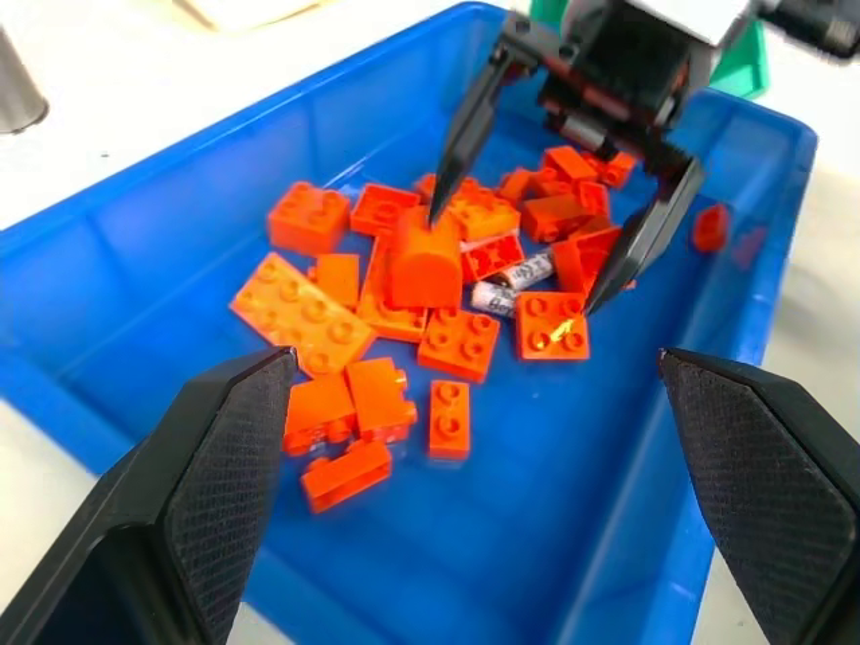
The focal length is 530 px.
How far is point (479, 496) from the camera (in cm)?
19.3
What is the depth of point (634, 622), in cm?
12.5
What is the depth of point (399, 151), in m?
0.321
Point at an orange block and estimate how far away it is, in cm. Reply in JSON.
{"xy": [285, 308], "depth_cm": 21.8}
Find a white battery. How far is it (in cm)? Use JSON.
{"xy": [491, 298], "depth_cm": 24.2}
